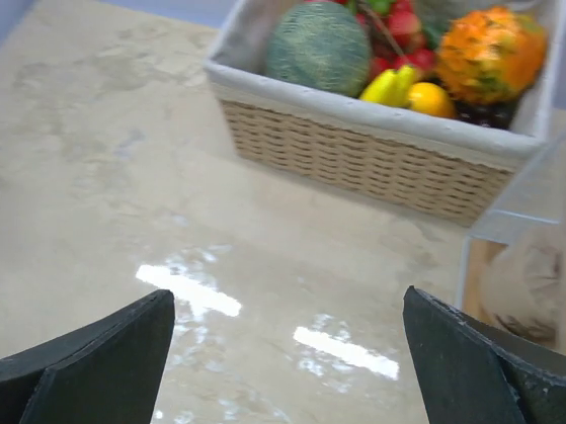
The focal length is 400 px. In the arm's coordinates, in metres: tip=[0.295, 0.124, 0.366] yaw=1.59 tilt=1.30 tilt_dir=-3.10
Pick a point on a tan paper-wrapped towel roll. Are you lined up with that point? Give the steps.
Tan paper-wrapped towel roll: pixel (520, 280)
Where the gripper would land, going straight down: (318, 385)
Gap right in the image ≈ 0.197 m
Gap up in the image ≈ 0.080 m
Image right, in the arm's axes = (cos(yaw), sin(yaw)) = (cos(1.59), sin(1.59)) = (-0.019, 1.000)
Image up, in the arm's axes = (-sin(yaw), cos(yaw)) = (-1.000, -0.019)
Move = gap right × image right + gap up × image up = 0.197 × (-0.019, 1.000) + 0.080 × (-1.000, -0.019) = (-0.084, 0.195) m
New position = tip + move = (0.295, 0.124) + (-0.084, 0.195) = (0.211, 0.319) m
Distance to move = √((-0.084)² + 0.195²) = 0.212 m
Lined up (within 0.02 m)? 0.212 ≥ 0.02, so no
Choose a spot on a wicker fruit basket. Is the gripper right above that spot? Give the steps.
Wicker fruit basket: pixel (441, 167)
Where the gripper would land, going straight down: (318, 385)
Gap right in the image ≈ 0.144 m
Gap up in the image ≈ 0.213 m
Image right, in the arm's axes = (cos(yaw), sin(yaw)) = (cos(1.59), sin(1.59)) = (-0.019, 1.000)
Image up, in the arm's axes = (-sin(yaw), cos(yaw)) = (-1.000, -0.019)
Move = gap right × image right + gap up × image up = 0.144 × (-0.019, 1.000) + 0.213 × (-1.000, -0.019) = (-0.216, 0.140) m
New position = tip + move = (0.295, 0.124) + (-0.216, 0.140) = (0.079, 0.264) m
Distance to move = √((-0.216)² + 0.140²) = 0.257 m
Lined up (within 0.02 m)? 0.257 ≥ 0.02, so no
